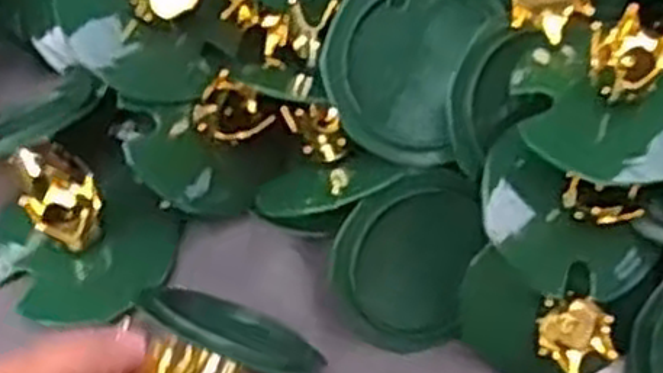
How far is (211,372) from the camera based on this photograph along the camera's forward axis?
1.253ft

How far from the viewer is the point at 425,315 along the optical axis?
0.413 m

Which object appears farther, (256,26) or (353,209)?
(256,26)

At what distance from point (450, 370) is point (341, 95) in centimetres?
11.8

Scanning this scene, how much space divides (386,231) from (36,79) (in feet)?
0.595

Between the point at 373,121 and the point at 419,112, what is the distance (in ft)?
0.063

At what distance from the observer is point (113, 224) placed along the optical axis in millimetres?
451

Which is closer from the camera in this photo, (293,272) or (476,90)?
(476,90)

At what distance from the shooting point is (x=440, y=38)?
0.403 meters

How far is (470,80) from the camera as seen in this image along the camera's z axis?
386mm

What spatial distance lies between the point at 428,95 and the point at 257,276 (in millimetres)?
107

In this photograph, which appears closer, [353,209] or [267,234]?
[353,209]

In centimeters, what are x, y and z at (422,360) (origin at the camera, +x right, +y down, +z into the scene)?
(3.7, 7.0, 40.7)

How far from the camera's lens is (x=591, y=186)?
0.370 m

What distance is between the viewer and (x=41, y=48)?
468 mm

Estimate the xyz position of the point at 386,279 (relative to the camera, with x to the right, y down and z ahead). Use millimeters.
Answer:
(22, 37, 405)

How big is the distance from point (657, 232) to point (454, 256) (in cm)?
8.1

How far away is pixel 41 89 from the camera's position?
461 millimetres

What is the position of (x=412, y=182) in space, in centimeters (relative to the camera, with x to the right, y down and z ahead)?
(3.2, -0.2, 39.8)

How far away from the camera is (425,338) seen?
1.365ft

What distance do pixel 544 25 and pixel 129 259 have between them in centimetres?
20.5
